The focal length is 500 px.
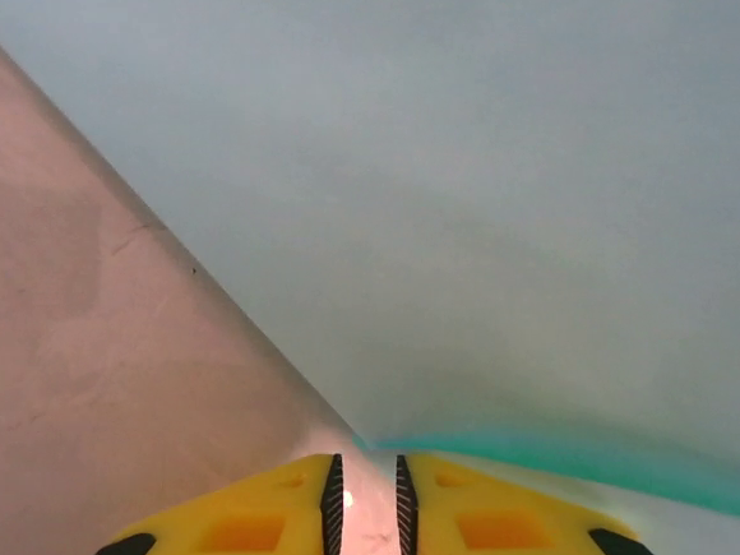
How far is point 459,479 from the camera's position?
77 millimetres

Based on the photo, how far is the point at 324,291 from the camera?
0.099m

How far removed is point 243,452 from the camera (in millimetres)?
93

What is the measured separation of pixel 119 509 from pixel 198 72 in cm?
7.4

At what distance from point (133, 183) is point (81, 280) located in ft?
0.057

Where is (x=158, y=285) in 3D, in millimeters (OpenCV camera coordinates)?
(-36, 1, 84)

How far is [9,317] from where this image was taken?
0.235 feet

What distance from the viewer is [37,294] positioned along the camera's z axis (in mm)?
74

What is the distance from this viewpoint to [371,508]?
0.367 ft

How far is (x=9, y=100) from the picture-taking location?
2.80 inches

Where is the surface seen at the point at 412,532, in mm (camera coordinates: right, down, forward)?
(6, 38, 73)

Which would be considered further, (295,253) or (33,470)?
(295,253)

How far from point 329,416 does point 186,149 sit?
0.059m

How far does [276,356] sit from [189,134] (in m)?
0.043

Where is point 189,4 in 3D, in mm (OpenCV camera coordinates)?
(-29, -44, 81)

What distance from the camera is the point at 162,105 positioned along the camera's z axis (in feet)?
0.268

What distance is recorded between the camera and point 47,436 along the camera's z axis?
0.245ft

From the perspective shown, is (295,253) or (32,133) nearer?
(32,133)

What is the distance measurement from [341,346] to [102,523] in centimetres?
5.1

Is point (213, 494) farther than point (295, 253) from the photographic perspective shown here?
No

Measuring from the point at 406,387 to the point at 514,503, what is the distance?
0.126 feet
